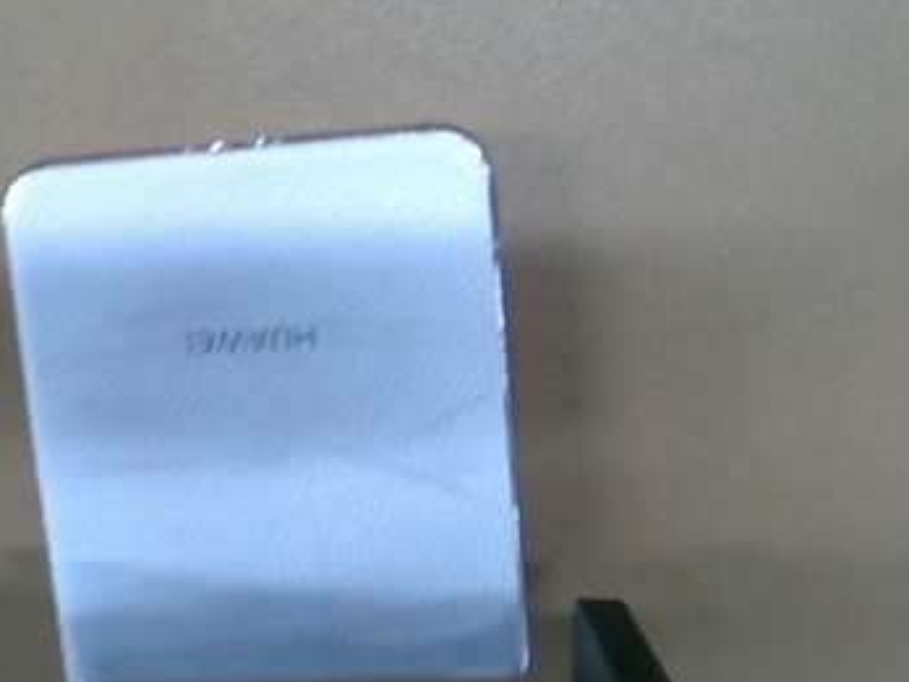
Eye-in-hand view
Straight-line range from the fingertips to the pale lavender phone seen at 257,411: 1.5 in.
